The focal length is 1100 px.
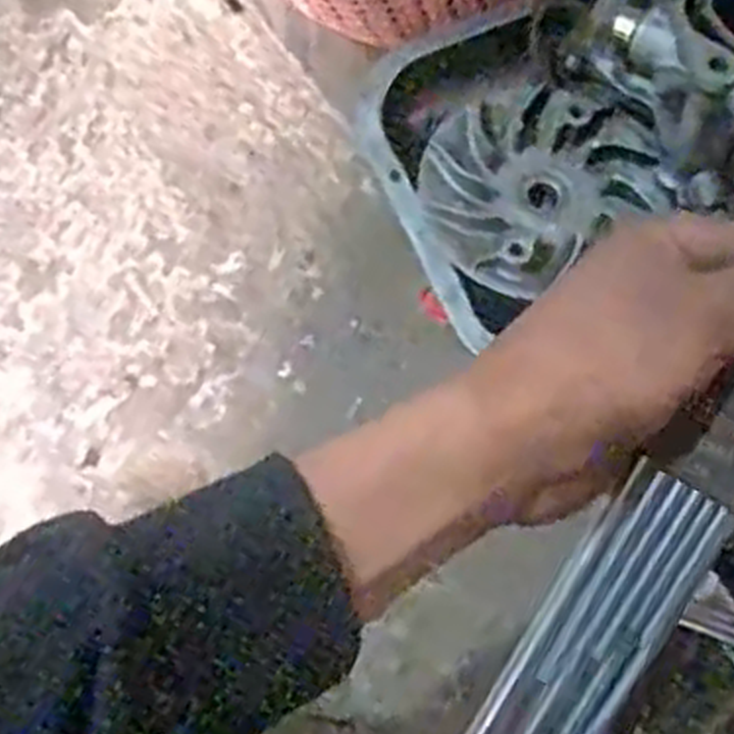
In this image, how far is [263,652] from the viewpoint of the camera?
1.021 ft

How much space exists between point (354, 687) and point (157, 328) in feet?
0.78

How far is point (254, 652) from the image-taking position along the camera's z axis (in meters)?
0.31

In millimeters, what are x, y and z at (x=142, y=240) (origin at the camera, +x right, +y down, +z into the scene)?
(-138, -79, 687)

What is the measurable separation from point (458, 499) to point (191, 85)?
1.670ft

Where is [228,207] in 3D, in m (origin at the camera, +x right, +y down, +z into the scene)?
(-0.086, -0.101, 0.691)

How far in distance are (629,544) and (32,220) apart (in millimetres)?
487

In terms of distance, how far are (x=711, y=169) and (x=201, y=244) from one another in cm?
33.4

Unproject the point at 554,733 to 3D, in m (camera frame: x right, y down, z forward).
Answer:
(0.061, 0.118, 0.364)

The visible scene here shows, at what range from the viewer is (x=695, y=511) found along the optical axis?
33.0 cm

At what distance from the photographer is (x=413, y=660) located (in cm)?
57.1

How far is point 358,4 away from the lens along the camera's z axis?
0.51 m

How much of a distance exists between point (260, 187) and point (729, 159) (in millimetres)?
325

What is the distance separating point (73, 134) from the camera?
72.0cm

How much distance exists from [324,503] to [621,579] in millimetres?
114

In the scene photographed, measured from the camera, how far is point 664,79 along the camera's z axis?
0.45m

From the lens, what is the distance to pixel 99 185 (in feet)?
2.31

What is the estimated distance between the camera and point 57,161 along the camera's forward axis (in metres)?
0.71
